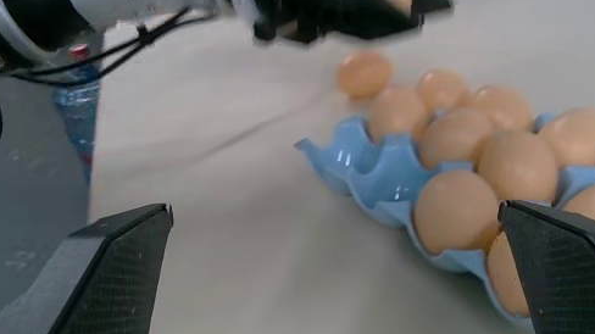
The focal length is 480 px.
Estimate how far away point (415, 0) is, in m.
0.277
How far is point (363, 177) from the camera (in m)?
0.292
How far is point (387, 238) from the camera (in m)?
0.288
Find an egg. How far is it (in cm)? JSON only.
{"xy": [455, 216], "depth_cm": 22.9}
